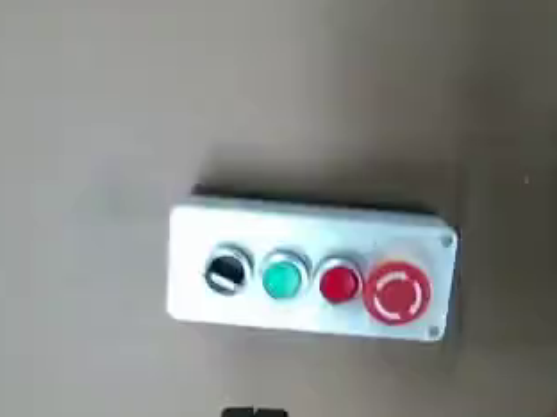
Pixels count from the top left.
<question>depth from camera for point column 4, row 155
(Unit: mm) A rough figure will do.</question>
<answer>approx. 473 mm</answer>
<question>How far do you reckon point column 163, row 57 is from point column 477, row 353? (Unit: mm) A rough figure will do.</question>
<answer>approx. 300 mm</answer>
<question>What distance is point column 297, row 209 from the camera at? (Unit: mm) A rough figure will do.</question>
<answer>approx. 426 mm</answer>
